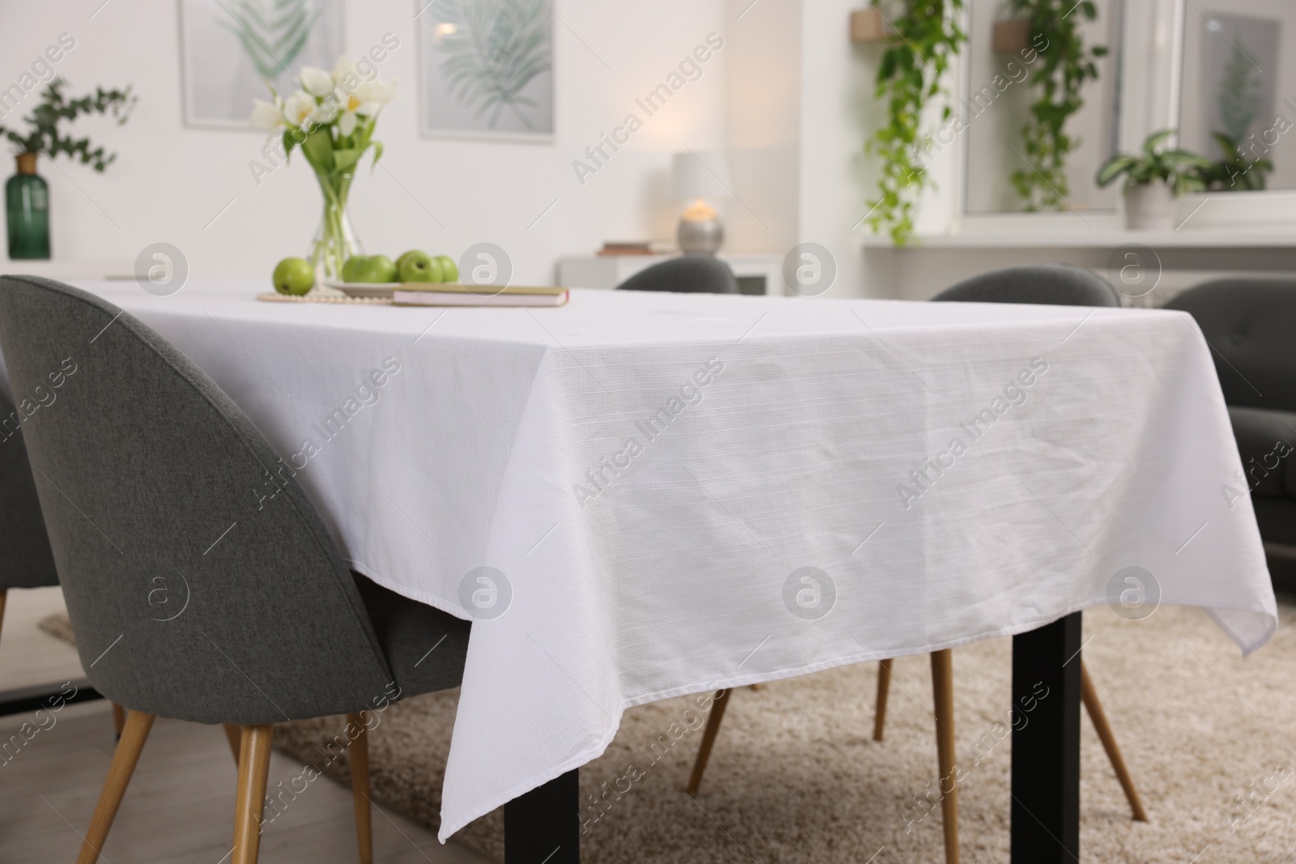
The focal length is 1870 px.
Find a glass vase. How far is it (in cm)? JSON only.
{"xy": [334, 229], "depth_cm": 373.7}
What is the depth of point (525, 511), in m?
2.257
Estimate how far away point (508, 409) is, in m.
2.318
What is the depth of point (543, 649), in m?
2.257
